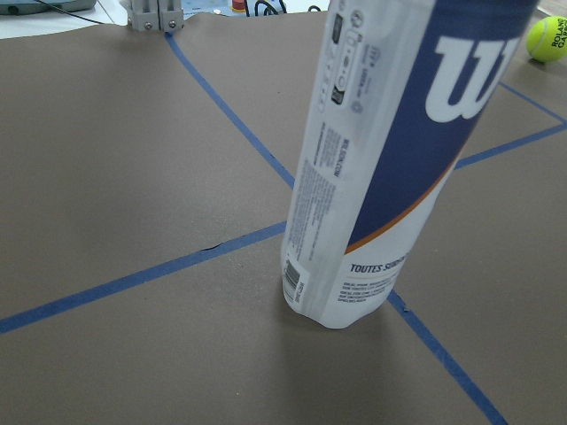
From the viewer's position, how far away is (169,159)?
0.369 meters

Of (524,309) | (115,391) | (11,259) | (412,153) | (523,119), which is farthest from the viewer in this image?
(523,119)

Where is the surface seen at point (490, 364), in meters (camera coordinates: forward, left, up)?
(0.267, -0.135, -0.098)

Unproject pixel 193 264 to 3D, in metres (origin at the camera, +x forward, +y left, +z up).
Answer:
(0.292, 0.064, -0.036)

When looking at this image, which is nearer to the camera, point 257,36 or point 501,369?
point 501,369

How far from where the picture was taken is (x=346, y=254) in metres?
0.209

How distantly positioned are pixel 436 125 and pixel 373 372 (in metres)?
0.164

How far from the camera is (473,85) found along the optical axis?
0.470ft

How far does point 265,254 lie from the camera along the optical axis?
1.007ft

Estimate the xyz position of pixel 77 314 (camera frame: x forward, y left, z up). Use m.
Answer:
(0.254, 0.127, -0.062)

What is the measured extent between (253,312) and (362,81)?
0.173m

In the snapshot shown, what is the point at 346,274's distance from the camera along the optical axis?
0.221m

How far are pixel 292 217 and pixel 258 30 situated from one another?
45.8 centimetres

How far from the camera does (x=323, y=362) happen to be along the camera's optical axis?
0.830 ft

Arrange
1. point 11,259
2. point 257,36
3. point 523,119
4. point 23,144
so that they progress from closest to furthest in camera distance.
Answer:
point 11,259
point 23,144
point 523,119
point 257,36

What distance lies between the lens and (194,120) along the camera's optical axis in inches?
16.44

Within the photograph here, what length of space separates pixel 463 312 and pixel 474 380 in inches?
1.99

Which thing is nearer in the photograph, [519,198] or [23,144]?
[23,144]

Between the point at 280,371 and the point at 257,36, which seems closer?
the point at 280,371

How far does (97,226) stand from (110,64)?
0.257 m

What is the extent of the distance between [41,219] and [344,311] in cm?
22.9

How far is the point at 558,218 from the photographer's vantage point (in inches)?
15.05

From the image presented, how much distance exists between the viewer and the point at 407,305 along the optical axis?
0.291 metres
